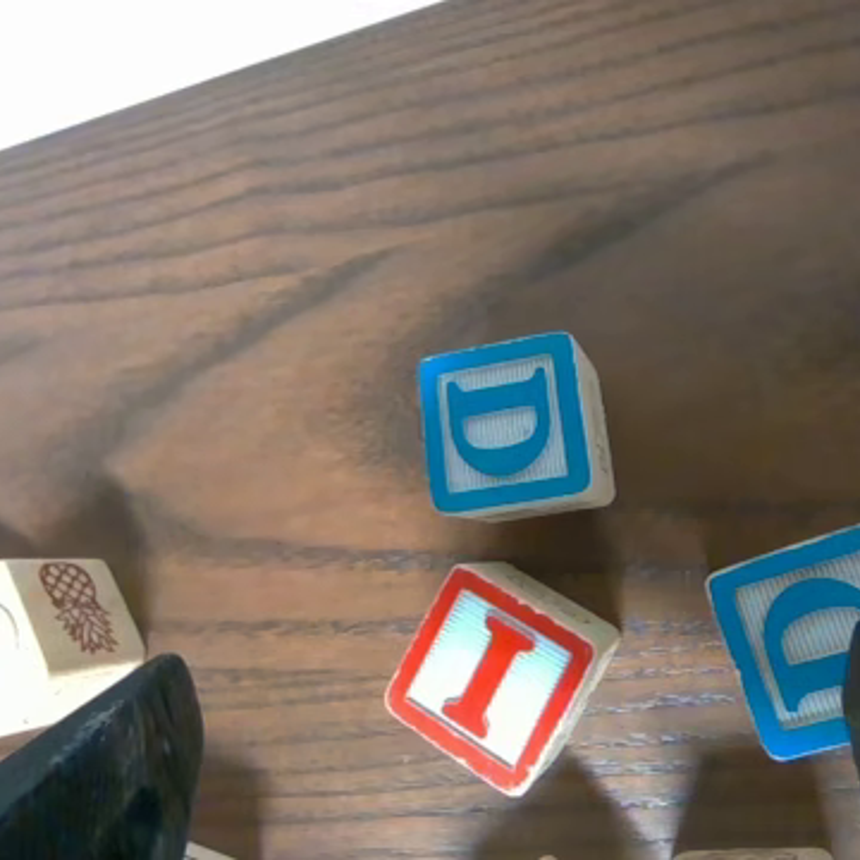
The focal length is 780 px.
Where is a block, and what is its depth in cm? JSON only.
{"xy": [510, 655], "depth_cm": 13.4}
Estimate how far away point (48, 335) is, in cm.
21.6
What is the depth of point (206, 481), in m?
0.193
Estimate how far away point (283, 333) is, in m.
0.194
